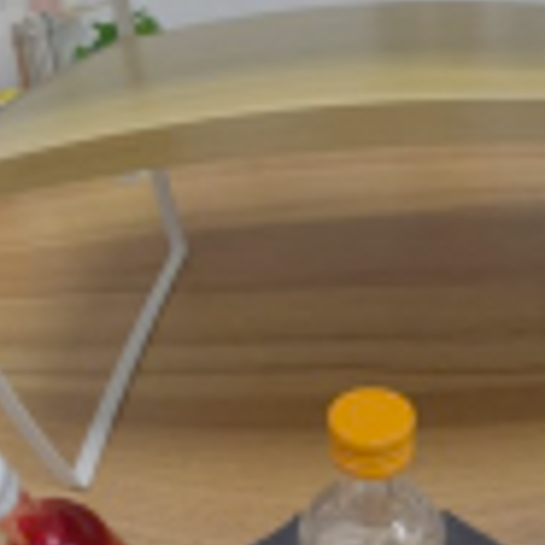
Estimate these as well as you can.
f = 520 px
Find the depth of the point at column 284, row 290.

31.8 centimeters

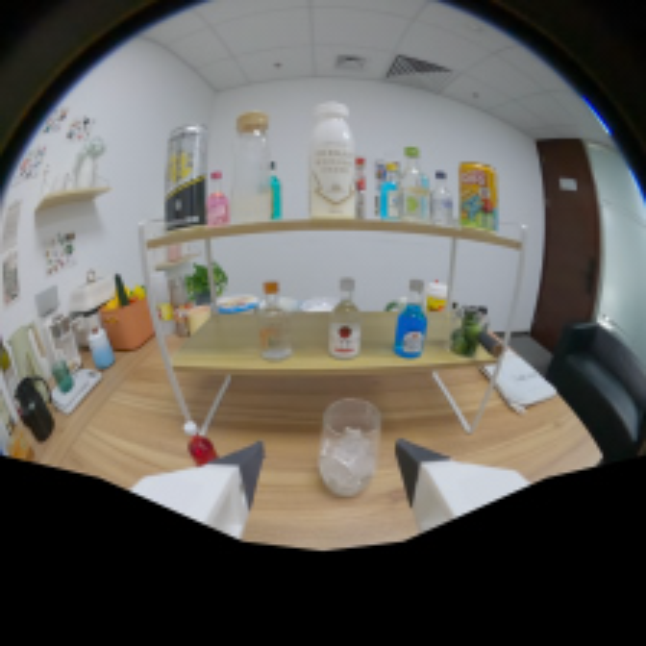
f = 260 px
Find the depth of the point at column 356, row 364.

30.6 centimeters

